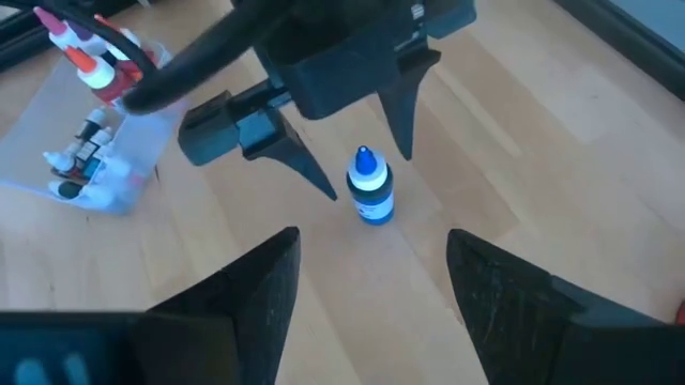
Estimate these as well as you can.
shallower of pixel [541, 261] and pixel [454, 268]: Pixel [454, 268]
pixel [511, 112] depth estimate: 13 inches
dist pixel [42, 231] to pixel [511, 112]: 20 inches
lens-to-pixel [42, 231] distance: 15 inches
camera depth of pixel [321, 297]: 12 inches
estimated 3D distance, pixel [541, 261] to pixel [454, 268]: 9 inches
